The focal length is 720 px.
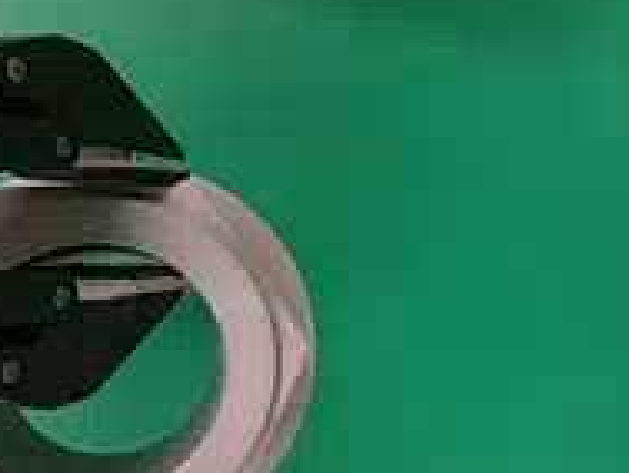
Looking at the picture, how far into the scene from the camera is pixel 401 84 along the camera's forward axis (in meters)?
0.310

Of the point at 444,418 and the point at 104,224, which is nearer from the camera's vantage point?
the point at 104,224

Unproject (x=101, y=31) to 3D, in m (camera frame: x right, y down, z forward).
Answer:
(-0.075, -0.075, 0.281)

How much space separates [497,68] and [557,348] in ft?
0.443

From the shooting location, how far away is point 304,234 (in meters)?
0.299

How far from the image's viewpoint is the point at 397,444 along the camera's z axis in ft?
1.010

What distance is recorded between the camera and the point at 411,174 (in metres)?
0.311

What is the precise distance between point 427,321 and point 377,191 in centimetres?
6.1

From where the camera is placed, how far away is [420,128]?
31.2 cm

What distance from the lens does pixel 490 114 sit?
321 mm

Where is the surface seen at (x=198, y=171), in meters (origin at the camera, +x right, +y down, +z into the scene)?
(-0.042, -0.025, 0.289)

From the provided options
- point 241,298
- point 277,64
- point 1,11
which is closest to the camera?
point 241,298

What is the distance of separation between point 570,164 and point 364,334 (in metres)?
0.129

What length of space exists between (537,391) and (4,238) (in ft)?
0.801

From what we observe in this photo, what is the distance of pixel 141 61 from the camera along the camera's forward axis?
284 millimetres

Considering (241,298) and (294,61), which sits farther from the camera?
(294,61)

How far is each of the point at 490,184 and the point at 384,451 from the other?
12.6 centimetres

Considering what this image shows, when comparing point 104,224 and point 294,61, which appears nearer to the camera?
point 104,224

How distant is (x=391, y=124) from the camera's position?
30.9 cm

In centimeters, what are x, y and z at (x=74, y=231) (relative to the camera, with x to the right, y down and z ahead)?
(-4.7, -0.1, 15.9)

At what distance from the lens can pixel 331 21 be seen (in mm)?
302

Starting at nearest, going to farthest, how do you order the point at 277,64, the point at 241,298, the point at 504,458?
1. the point at 241,298
2. the point at 277,64
3. the point at 504,458

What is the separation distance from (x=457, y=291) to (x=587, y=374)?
82 mm
